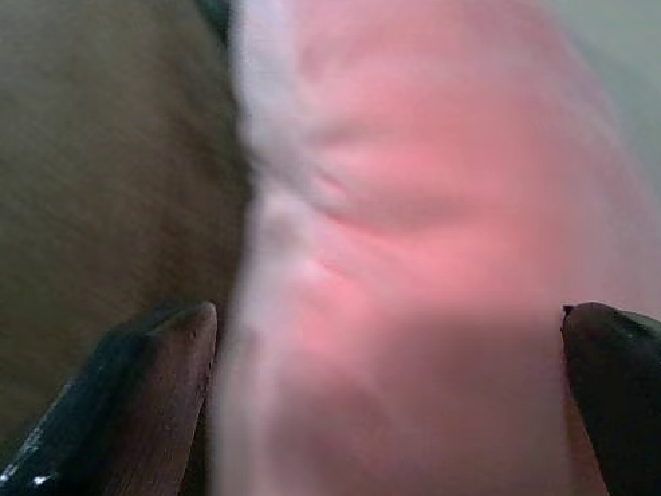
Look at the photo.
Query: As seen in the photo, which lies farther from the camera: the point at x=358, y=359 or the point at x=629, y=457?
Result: the point at x=358, y=359
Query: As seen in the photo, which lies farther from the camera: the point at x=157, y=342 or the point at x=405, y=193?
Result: the point at x=405, y=193
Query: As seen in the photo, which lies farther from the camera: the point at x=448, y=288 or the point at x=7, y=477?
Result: the point at x=448, y=288
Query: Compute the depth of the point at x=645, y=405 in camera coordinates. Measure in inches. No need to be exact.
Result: 3 inches
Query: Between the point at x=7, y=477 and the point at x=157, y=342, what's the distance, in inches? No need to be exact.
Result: 1 inch
